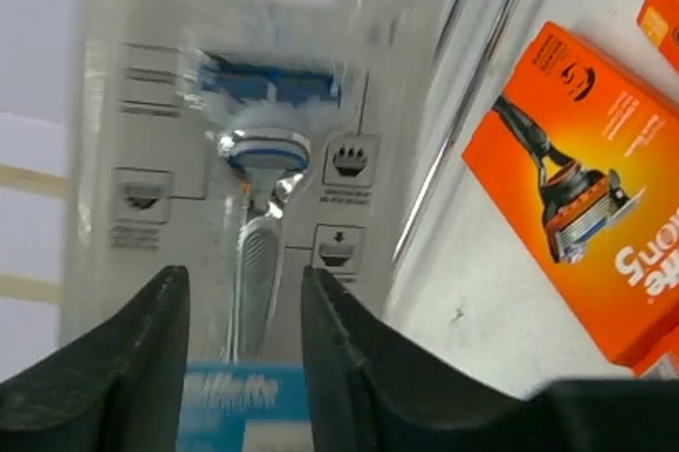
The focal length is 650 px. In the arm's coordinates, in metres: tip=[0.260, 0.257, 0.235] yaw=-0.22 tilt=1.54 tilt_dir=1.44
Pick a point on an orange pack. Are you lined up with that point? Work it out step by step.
Orange pack: pixel (645, 217)
Going straight down, the gripper lands: right of the picture
Offset right in the picture: about -0.041 m
Offset up in the picture: about 0.087 m
Picture right, in the arm's axes = (cos(yaw), sin(yaw)) = (cos(-0.22), sin(-0.22)) = (0.976, -0.218)
Picture up, in the arm's axes = (-sin(yaw), cos(yaw)) = (0.218, 0.976)
Move = offset right * picture right + offset up * picture up = -0.041 * (0.976, -0.218) + 0.087 * (0.218, 0.976) = (-0.021, 0.094) m
Target = tip + move = (0.260, 0.257) + (-0.021, 0.094) = (0.239, 0.351) m
Distance to move = sqrt((-0.021)^2 + 0.094^2) = 0.096 m
Lined up (within 0.02 m)? 0.096 >= 0.02, so no
